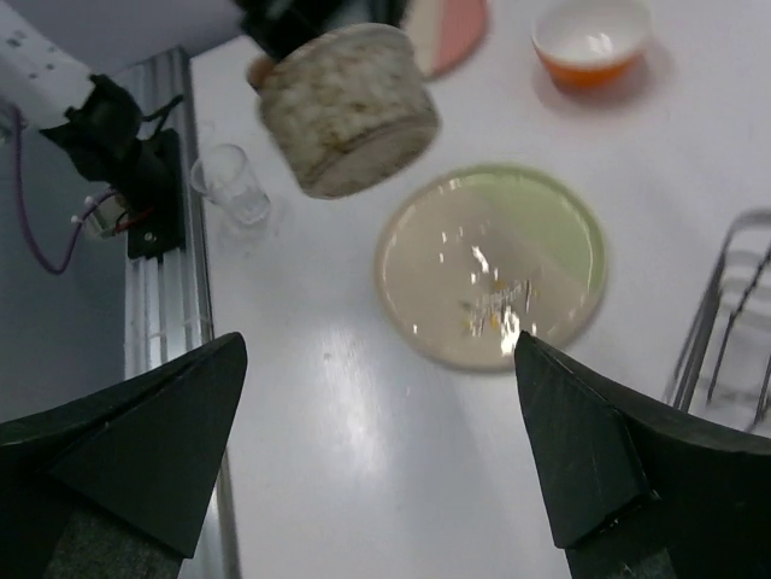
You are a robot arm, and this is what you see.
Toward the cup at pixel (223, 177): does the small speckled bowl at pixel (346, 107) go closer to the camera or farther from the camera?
farther

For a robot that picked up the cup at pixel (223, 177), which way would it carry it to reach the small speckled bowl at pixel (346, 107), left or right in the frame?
right

